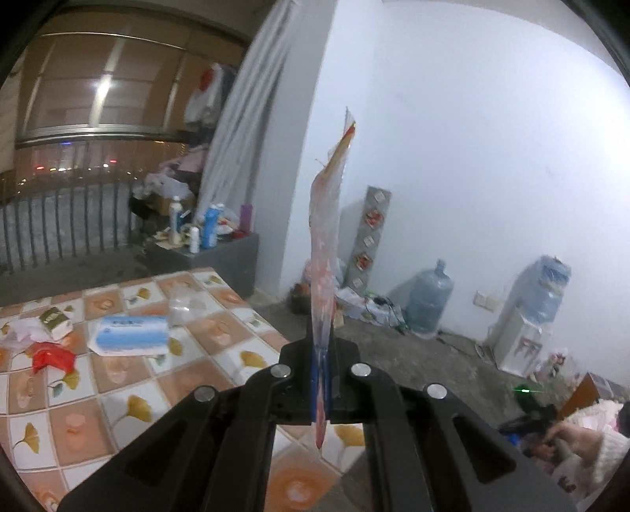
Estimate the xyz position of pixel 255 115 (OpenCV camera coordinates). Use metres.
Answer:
(-0.340, -0.850, 1.176)

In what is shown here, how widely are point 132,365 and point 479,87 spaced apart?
6.479 ft

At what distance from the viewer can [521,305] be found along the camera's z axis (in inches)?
42.95

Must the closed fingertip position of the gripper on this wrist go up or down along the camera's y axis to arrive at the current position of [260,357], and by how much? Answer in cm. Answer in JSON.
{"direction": "down", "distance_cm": 12.2}

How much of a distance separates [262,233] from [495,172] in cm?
146.4

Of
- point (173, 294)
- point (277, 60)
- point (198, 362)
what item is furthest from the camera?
point (277, 60)

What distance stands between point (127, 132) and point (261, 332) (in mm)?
2166

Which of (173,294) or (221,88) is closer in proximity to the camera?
(173,294)

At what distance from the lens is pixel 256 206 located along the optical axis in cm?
140.1

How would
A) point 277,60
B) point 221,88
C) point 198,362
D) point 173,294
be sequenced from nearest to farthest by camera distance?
point 198,362, point 173,294, point 277,60, point 221,88

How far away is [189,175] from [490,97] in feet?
6.647

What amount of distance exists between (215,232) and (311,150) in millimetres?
680

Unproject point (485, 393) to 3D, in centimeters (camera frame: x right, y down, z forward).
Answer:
(82.7, 62.4, 83.7)

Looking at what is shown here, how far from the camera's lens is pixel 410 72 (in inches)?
45.77

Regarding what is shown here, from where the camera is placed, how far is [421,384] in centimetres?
88.9

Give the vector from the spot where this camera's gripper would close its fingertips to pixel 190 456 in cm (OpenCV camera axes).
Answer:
(-2.9, 1.1, -9.2)

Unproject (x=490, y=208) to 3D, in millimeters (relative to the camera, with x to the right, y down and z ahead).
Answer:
(1023, -326, 1121)

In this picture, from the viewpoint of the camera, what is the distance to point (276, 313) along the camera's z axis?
1.275 metres

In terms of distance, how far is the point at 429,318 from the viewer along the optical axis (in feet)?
4.166

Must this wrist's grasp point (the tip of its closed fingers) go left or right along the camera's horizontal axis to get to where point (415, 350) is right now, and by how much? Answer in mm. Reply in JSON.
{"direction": "right", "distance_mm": 520}

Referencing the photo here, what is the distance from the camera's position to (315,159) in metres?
1.273

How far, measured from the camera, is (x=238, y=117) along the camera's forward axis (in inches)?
44.04

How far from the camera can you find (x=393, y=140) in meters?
1.359

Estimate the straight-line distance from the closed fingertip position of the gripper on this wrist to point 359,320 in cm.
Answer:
126.0

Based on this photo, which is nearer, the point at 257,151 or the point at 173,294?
the point at 173,294

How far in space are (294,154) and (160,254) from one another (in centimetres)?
84.4

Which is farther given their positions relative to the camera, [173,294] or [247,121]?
[247,121]
